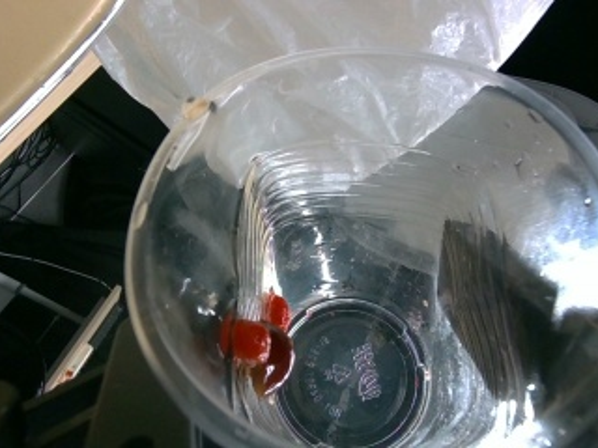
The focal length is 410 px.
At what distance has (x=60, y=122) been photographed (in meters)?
1.766

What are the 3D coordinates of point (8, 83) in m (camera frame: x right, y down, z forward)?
(-0.075, -0.036, 0.107)

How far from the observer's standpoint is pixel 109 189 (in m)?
2.161

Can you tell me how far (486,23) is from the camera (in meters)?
0.132

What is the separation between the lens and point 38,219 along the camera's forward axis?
203.1 centimetres

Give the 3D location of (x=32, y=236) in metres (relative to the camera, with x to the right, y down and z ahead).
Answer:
(-1.227, 0.056, 1.919)

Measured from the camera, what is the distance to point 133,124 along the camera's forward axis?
1.610m

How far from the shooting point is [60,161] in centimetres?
194.5

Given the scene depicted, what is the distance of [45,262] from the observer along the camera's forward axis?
1.729 m

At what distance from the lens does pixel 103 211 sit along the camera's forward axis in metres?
2.165

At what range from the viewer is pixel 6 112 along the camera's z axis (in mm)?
107
